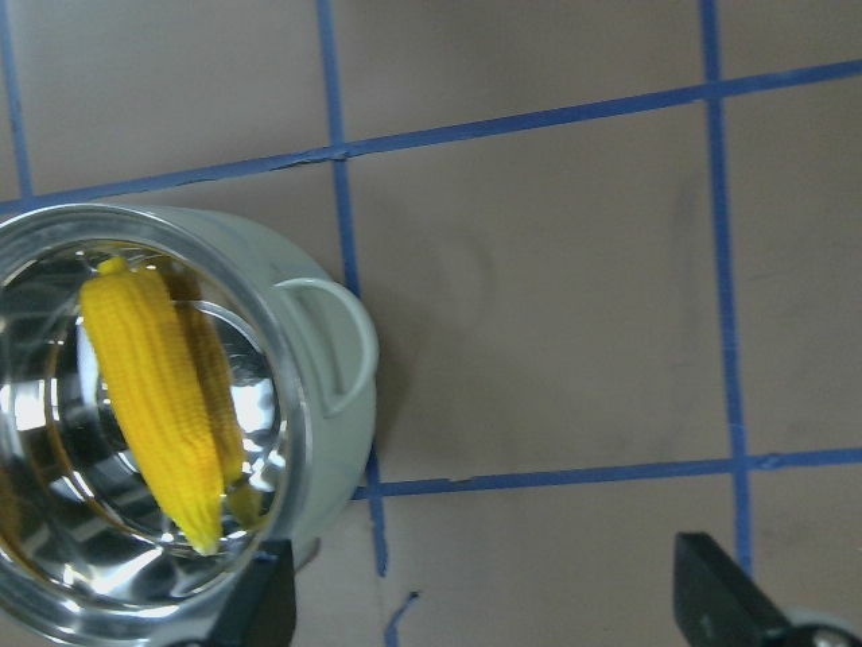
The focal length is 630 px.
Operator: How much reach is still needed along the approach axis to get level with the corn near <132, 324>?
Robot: Something like 20.1 cm.
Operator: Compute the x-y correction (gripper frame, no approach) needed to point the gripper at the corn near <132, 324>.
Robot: It's 18.6 cm left and 3.8 cm up.
